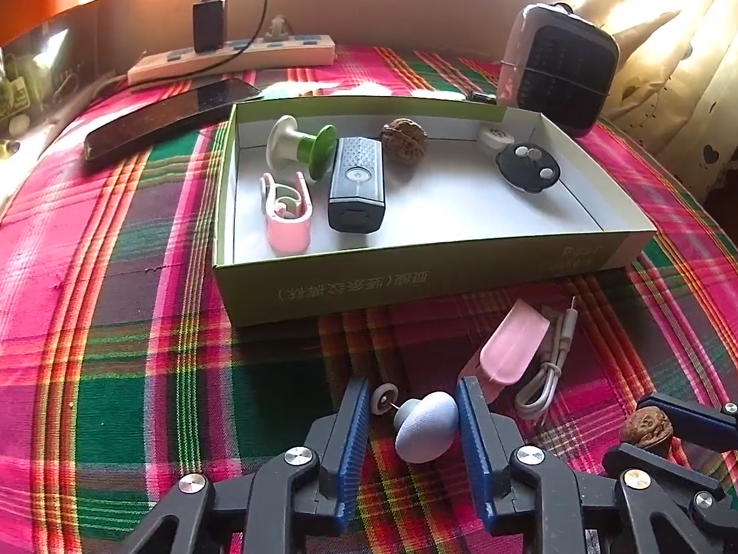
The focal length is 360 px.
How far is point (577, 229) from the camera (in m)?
0.224
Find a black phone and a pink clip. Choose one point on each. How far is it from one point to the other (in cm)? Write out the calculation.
Black phone: pixel (203, 106), depth ≈ 22.5 cm
Pink clip: pixel (506, 353), depth ≈ 12.5 cm
Offset across the image ≈ 26.7 cm
Depth offset = 22.5 - 12.5 = 10.0 cm
Straight-line distance = √(offset across the image² + depth offset²) = √(26.7² + 10.0²) = 28.5 cm
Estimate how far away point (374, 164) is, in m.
0.183
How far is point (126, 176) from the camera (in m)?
0.177
